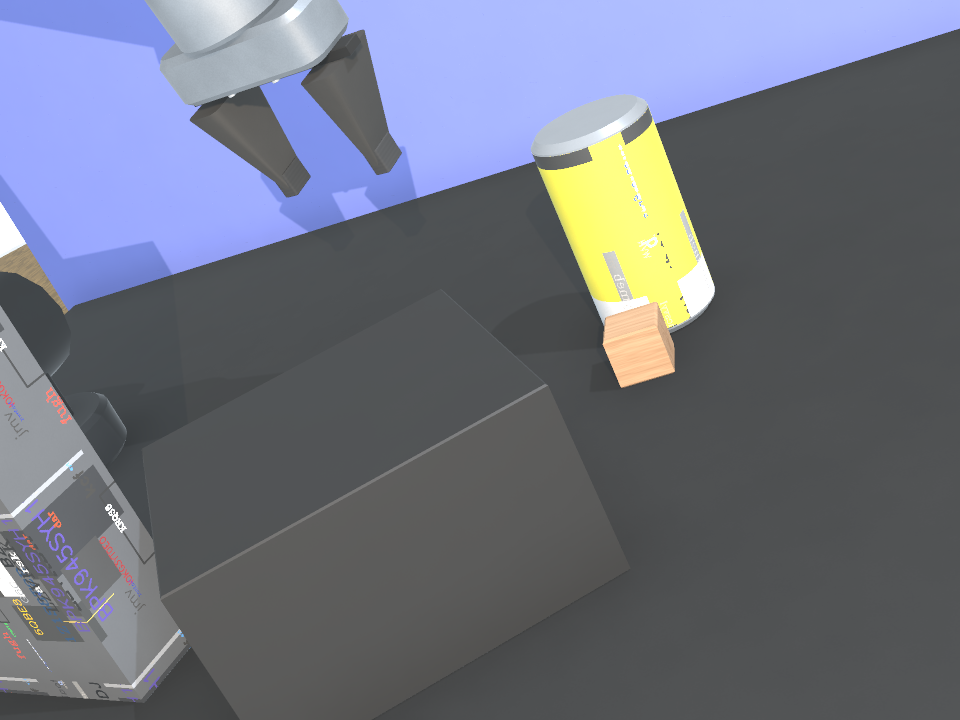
The segment joining the can near (623, 210) and the surface at (660, 526) has a length of 18.8 cm.
The segment joining the box near (373, 519) and the cube near (639, 345) has a length of 21.5 cm.
The segment joining the surface at (265, 676) and the surface at (553, 381) has a length of 26.7 cm.
